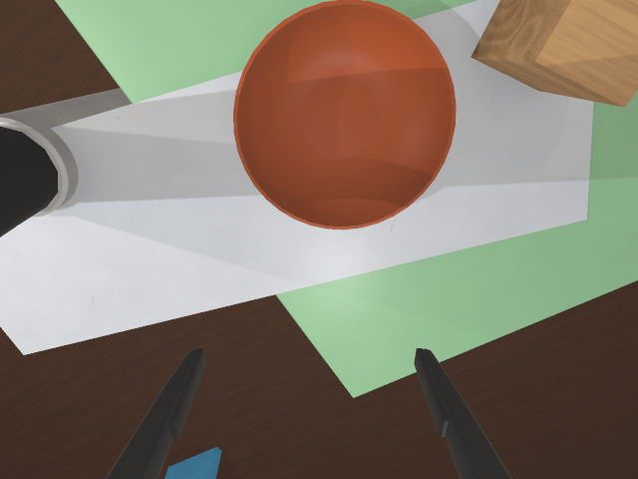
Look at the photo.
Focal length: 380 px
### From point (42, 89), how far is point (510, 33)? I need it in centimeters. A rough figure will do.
approximately 135 cm

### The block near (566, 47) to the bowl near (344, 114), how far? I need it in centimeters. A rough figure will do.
approximately 16 cm

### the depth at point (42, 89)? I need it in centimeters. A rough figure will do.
approximately 115 cm

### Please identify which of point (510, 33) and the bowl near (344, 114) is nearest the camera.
point (510, 33)

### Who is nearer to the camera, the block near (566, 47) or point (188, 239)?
the block near (566, 47)

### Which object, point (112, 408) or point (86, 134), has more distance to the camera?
point (112, 408)

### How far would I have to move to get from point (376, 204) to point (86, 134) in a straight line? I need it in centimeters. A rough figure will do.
approximately 27 cm

